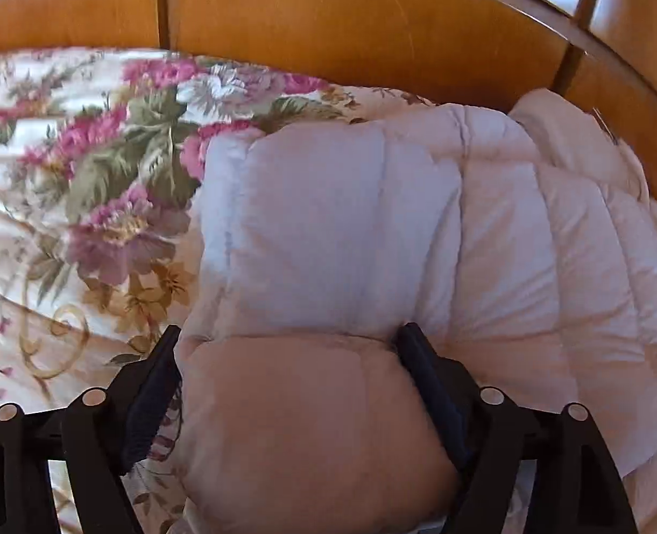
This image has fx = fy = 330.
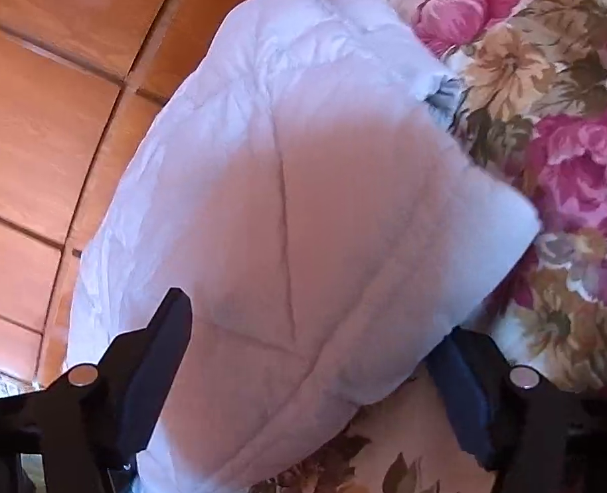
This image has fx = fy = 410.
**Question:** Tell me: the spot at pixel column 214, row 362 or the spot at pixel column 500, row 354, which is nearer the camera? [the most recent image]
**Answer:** the spot at pixel column 500, row 354

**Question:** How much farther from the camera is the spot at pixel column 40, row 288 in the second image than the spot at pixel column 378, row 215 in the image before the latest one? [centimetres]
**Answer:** 71.3 cm

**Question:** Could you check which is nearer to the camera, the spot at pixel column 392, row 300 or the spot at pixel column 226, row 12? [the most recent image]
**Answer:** the spot at pixel column 392, row 300

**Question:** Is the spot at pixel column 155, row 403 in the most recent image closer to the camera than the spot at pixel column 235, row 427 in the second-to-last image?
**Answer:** no

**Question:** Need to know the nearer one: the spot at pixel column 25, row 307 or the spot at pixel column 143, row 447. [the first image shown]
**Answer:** the spot at pixel column 143, row 447

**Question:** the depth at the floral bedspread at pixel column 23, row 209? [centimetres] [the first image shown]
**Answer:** 12.4 cm

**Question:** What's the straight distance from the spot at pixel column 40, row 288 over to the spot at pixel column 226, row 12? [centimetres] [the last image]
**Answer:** 75.4 cm

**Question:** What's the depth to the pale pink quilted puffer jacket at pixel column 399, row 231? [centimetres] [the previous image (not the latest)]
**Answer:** 11.3 cm

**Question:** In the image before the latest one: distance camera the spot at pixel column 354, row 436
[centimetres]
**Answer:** 7.2 cm

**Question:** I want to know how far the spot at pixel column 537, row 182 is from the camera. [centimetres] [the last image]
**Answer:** 10.9 cm

